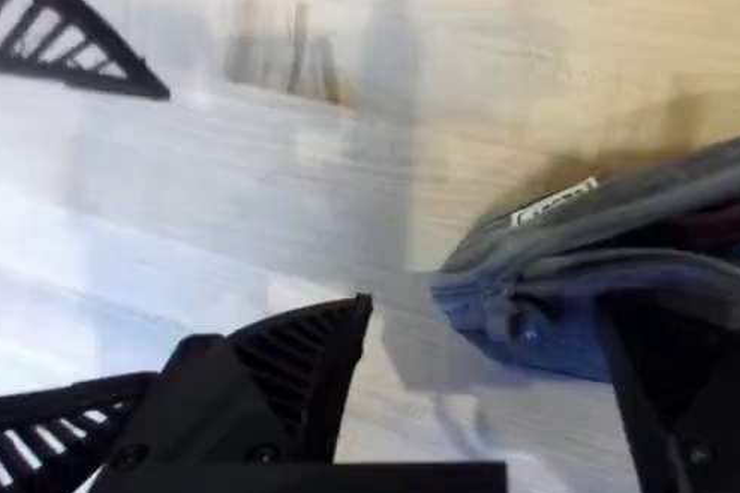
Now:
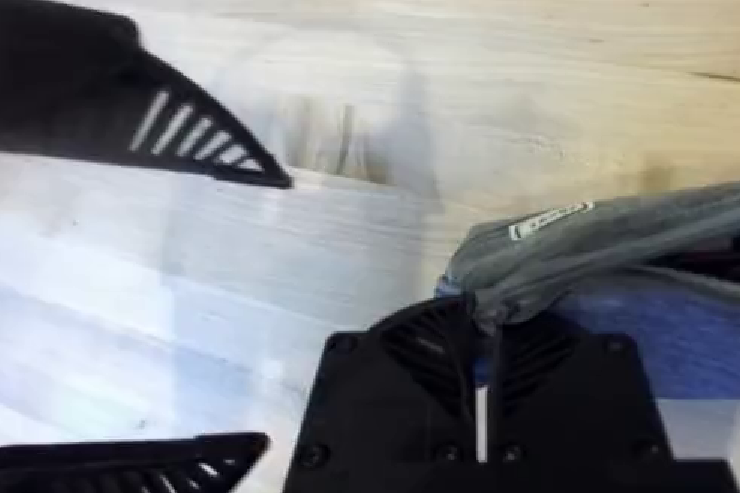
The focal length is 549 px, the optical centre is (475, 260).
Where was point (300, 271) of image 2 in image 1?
[246, 214]
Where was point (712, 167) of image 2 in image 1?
out of view
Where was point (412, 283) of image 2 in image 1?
[389, 231]
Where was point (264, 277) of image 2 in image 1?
[202, 220]
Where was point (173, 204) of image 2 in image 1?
[82, 127]
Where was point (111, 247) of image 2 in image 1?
[8, 181]
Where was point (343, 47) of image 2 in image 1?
out of view
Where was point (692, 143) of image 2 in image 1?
[732, 61]
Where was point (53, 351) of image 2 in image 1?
out of view
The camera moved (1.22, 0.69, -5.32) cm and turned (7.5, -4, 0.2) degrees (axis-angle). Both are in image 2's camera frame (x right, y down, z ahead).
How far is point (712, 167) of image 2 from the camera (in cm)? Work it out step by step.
In image 1: out of view, so can't triangulate
Depth ≈ 28.5 cm
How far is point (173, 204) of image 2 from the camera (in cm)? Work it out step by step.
In image 1: (82, 127)
Lens distortion: small
With the camera's turn undone = (82, 127) rotated by (-7.5, 4, -0.2) degrees = (145, 207)
Shift in x = 145 - 173 = -28 px
Pixels from centre = 145 - 475 = -330 px
Depth = (focal length * move right - pixels from centre * move ahead) / shift = (549 * 1.22 - (-330) * (-5.32)) / (-28) = (669.78 - 1755.6) / (-28) = -1085.82 / (-28) = 38.8 cm
